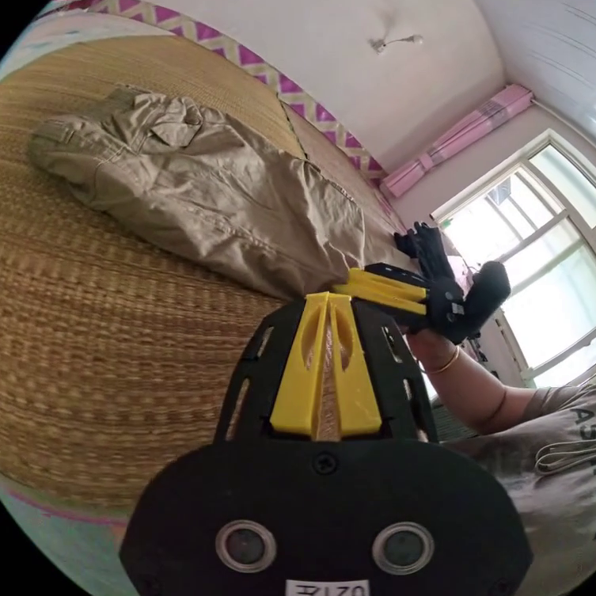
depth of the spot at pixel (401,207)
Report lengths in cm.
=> 296
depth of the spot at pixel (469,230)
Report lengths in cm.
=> 237
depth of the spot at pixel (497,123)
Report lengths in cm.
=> 172
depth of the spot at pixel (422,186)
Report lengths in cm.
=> 274
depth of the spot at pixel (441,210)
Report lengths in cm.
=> 256
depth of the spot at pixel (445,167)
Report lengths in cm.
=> 247
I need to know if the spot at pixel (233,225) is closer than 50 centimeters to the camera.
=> yep
